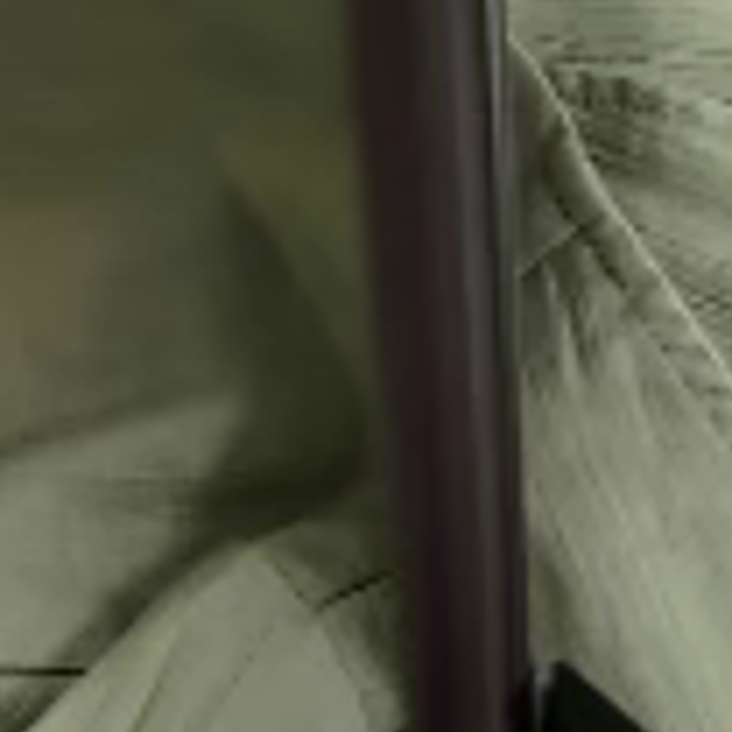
The spot at pixel (52, 439) is at a depth of 27 centimetres.
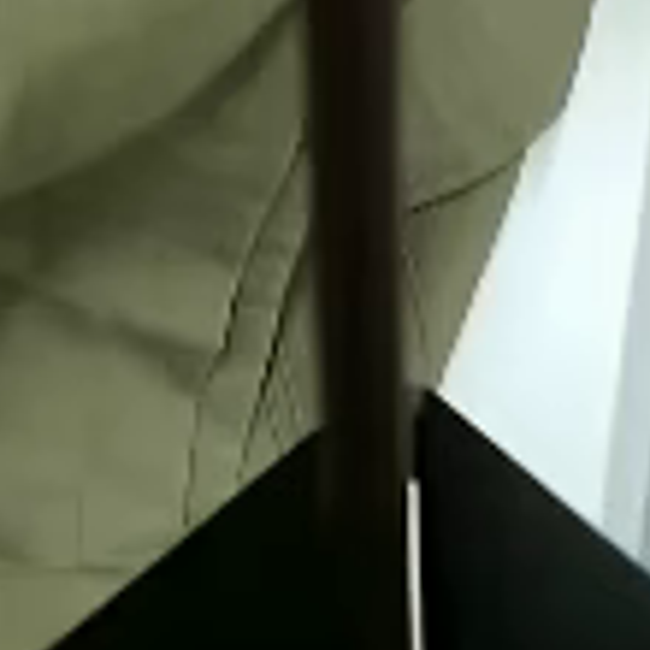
The spot at pixel (197, 38) is at a depth of 19 centimetres.
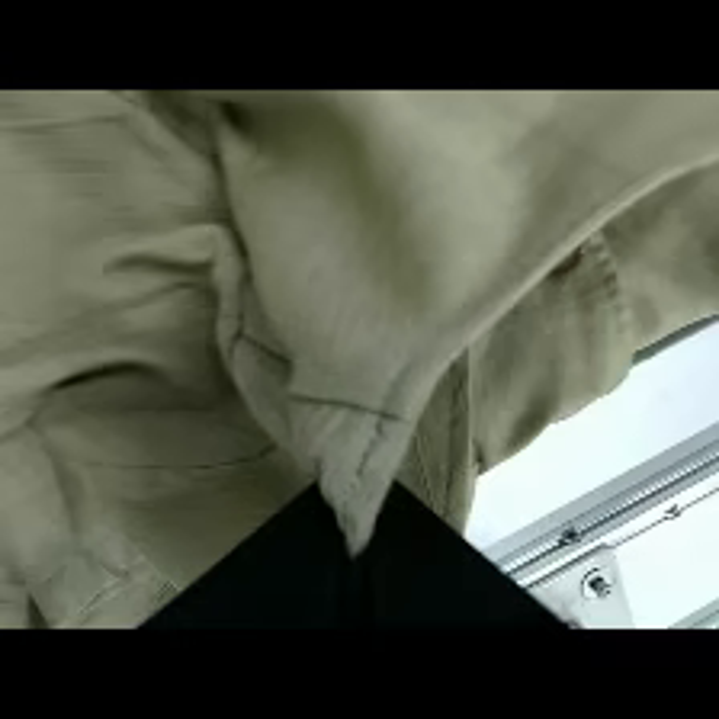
The spot at pixel (78, 335) is at a depth of 27 centimetres.
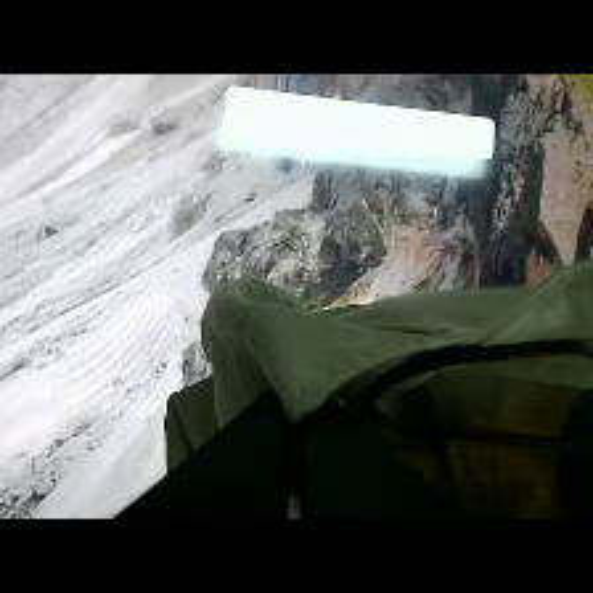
The spot at pixel (520, 213) is at a depth of 42 centimetres.
